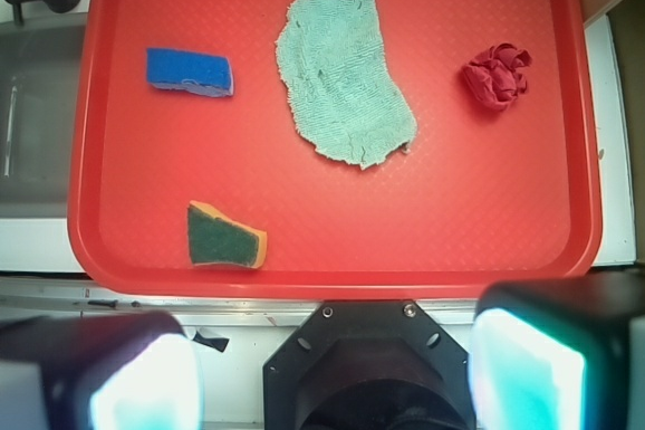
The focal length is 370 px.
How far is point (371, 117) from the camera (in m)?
0.285
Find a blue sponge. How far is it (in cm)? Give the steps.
Position in the image: (189, 72)
Edge pixels: (187, 92), (193, 51)
Size in pixels = sqrt((193 - 187)^2 + (92 - 51)^2) = 41 px
Physical size: about 3.1 cm
Distance = focal length * physical size / size in pixels = 370 * 3.1 / 41 = 28.0 cm
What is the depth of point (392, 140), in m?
0.283
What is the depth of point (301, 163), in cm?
28.6
